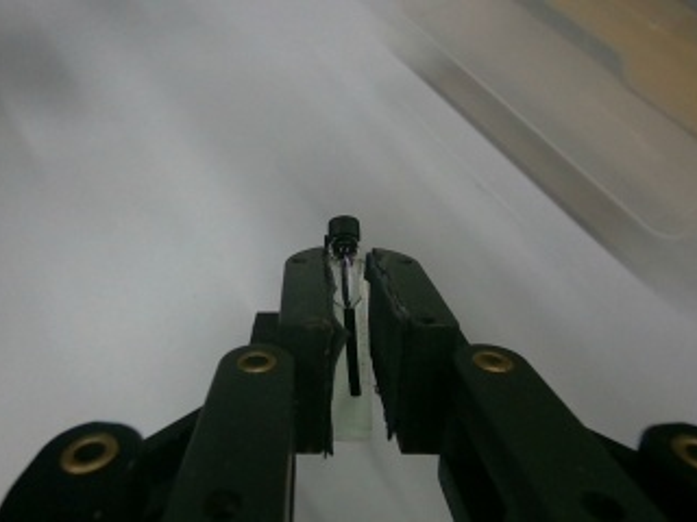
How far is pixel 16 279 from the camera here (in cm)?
13.7

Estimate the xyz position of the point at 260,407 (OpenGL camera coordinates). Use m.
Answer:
(-0.011, -0.019, -0.060)

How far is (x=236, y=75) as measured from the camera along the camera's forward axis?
183 millimetres

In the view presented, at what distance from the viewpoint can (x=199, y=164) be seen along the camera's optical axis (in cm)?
16.2

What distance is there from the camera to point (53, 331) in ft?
0.427

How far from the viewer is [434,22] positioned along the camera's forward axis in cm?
20.4

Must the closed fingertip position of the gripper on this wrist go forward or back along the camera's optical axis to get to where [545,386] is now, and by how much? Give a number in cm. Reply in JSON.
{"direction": "back", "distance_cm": 4.4}

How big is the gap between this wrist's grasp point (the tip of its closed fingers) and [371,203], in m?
0.053

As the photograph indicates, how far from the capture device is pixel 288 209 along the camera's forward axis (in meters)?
0.155

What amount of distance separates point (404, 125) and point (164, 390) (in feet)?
0.397

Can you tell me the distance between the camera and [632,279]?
151mm

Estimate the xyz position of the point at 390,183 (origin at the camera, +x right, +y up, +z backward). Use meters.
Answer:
(0.014, 0.026, -0.162)

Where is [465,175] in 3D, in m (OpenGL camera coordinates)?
(0.039, 0.029, -0.166)

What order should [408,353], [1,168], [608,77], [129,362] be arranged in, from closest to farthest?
[408,353] < [129,362] < [1,168] < [608,77]

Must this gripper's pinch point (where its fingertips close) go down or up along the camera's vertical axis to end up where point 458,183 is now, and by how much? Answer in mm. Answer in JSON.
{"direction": "up", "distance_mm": 33}

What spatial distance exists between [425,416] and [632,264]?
108 millimetres

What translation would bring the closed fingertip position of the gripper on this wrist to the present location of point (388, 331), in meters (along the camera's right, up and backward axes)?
(0.008, -0.006, 0.031)

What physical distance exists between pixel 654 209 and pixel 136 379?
17.0cm

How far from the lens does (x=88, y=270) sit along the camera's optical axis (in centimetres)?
14.0

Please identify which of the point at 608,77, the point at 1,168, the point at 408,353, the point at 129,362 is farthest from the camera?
the point at 608,77

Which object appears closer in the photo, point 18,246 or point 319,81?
point 18,246

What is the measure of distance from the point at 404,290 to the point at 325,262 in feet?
0.058

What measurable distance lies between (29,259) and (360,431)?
0.122 meters

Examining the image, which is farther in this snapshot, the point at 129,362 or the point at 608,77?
the point at 608,77

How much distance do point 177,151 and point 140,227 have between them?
33mm

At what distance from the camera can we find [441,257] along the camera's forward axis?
150 millimetres

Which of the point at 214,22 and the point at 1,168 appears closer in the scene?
the point at 1,168
